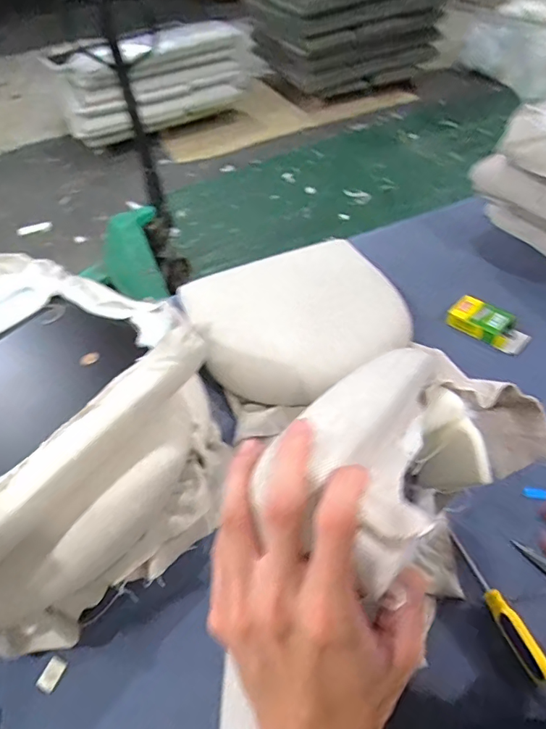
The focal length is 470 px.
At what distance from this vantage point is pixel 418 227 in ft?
3.890

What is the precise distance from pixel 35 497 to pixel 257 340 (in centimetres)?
48.4

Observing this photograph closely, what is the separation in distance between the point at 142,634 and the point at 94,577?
0.578 ft

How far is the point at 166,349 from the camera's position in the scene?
64.5cm

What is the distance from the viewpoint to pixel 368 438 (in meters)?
0.299

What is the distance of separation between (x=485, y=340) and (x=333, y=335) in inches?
13.26

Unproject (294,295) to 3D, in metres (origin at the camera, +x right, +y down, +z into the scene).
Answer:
(0.044, -0.143, 0.970)

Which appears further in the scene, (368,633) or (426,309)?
(426,309)

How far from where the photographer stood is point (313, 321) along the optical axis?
927 millimetres

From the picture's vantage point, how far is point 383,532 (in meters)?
0.227

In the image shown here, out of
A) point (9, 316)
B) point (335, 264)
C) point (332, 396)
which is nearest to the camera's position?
point (332, 396)

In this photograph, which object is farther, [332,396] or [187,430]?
[187,430]

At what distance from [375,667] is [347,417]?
0.435 ft

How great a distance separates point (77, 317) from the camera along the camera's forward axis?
778 mm

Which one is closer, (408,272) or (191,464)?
(191,464)

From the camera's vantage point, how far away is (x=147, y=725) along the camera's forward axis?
670 mm

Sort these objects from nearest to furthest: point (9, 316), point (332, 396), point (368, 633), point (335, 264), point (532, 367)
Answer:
point (368, 633) → point (332, 396) → point (9, 316) → point (532, 367) → point (335, 264)

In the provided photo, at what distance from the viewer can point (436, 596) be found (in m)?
0.661

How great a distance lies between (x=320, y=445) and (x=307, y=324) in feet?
2.253

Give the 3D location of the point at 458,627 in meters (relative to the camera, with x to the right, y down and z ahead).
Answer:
(0.251, 0.357, 0.635)

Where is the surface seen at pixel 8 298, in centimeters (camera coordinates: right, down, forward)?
(-43.3, -10.7, 77.0)

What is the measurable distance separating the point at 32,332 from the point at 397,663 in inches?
28.67

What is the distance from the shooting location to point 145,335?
665 millimetres
